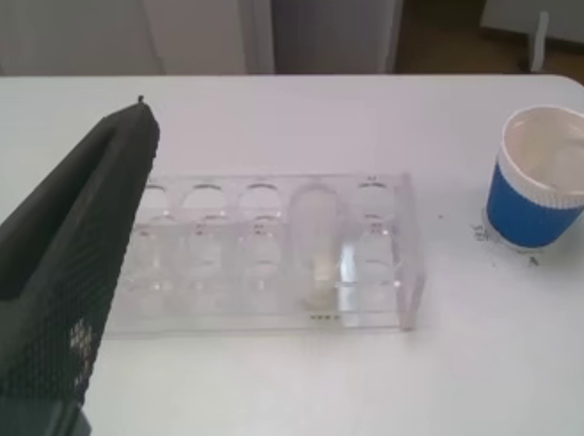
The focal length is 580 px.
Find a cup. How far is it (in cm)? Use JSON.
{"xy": [547, 183], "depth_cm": 37.4}
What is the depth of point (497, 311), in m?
0.396
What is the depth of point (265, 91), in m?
0.522
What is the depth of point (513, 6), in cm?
154.1
